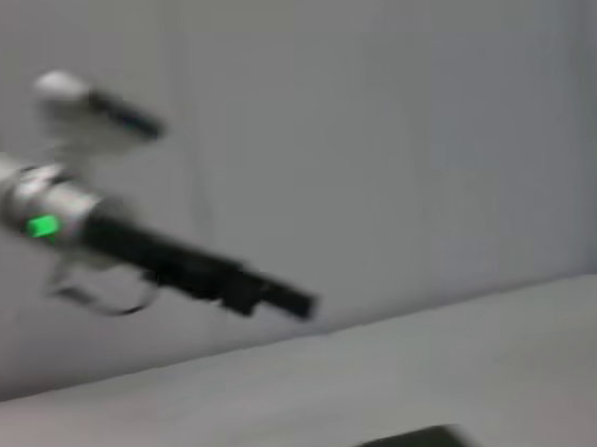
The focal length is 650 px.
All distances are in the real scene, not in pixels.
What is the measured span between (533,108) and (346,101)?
1.224 feet

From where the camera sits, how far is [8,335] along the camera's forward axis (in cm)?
79.3

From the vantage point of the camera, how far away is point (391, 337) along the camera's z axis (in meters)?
0.92

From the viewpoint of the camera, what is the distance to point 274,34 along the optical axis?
36.10 inches

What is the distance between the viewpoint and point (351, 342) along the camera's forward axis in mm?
906

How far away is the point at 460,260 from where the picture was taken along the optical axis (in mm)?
1089

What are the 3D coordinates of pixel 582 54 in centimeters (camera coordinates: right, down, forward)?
(50.7, -30.3, 116.7)

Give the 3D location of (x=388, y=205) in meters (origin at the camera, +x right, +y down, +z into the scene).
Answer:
(0.142, -0.028, 1.018)

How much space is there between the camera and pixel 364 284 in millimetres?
1008

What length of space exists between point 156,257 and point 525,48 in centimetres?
88.4

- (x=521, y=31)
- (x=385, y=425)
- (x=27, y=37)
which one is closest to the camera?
(x=385, y=425)

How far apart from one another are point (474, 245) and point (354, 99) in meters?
0.33

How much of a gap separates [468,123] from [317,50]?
0.978 ft

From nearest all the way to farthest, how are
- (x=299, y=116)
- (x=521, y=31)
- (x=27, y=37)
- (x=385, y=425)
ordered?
(x=385, y=425), (x=27, y=37), (x=299, y=116), (x=521, y=31)

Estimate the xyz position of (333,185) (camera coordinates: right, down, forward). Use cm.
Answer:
(5.2, -5.7, 97.0)

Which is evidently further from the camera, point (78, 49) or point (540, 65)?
point (540, 65)

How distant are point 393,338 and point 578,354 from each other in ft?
0.78

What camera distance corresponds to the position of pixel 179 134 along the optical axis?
859 mm

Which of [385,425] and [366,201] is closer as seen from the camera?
[385,425]

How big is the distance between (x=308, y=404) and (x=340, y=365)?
0.420 ft

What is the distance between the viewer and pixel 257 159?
2.992ft

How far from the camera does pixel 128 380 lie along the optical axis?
0.82 m
